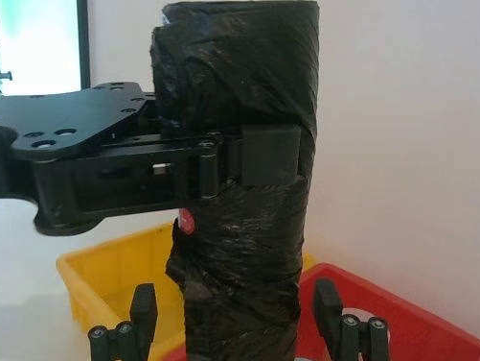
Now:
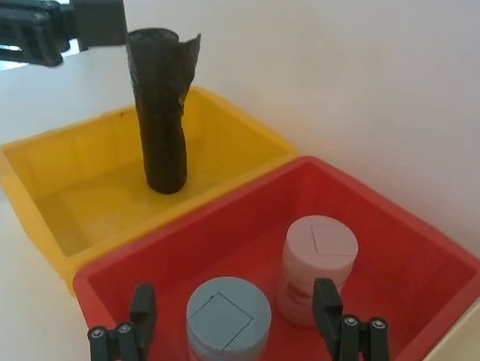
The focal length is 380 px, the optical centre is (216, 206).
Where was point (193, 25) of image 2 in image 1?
hidden
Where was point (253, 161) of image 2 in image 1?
hidden
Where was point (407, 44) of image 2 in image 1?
[392, 179]
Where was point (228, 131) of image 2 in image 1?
hidden
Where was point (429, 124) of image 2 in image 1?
[416, 236]
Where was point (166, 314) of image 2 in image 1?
out of view
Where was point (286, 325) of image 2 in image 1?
out of view
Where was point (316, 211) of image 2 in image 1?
hidden
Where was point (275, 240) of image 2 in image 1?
[302, 338]
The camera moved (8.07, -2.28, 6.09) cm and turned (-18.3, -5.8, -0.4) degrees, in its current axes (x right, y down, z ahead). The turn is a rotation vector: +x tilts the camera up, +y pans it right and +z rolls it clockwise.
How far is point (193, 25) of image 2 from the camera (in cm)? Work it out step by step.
In image 1: hidden, so can't triangulate
Estimated depth: about 51.6 cm
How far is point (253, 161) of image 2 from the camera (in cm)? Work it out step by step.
In image 1: hidden, so can't triangulate
Estimated depth: about 41.4 cm
